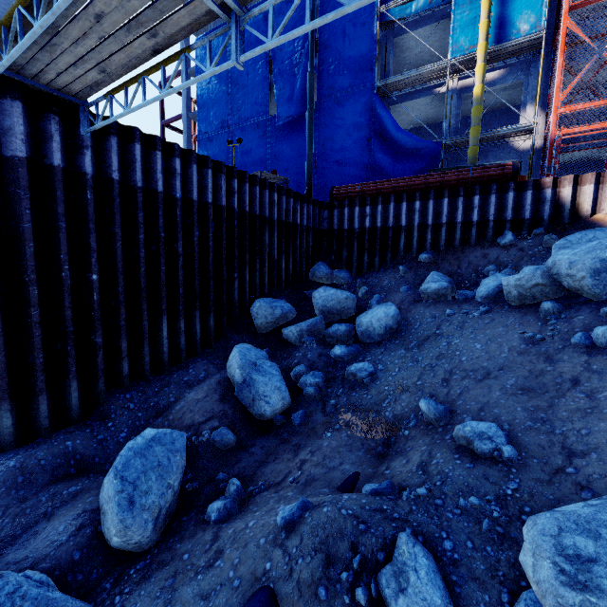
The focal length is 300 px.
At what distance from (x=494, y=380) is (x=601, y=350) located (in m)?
1.50

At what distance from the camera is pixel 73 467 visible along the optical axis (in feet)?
17.2

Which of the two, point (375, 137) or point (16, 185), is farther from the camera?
point (375, 137)

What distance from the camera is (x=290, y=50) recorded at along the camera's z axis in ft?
67.6

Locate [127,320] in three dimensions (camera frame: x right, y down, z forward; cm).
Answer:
(-399, 38, 688)

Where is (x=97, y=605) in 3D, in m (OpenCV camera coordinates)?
(-2.37, 3.47, 3.49)

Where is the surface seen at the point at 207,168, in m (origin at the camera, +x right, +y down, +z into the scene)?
(-2.64, -3.71, 8.32)

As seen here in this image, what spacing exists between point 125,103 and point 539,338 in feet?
26.7

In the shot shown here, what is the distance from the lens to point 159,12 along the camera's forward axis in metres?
3.63

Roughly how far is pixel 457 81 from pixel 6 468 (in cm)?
2400

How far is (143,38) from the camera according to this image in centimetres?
401

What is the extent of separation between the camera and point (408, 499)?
3344 mm

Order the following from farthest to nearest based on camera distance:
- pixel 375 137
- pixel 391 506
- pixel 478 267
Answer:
pixel 375 137 → pixel 478 267 → pixel 391 506

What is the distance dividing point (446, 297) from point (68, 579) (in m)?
9.49

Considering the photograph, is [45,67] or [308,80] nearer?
[45,67]

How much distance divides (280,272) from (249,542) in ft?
29.5

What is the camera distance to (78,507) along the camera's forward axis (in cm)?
439

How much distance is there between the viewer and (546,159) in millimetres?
13492

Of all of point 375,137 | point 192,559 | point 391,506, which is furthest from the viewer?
point 375,137

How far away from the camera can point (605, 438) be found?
10.9 feet

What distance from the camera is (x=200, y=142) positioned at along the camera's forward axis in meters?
26.4

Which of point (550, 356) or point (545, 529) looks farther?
point (550, 356)

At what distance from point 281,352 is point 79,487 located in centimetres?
517
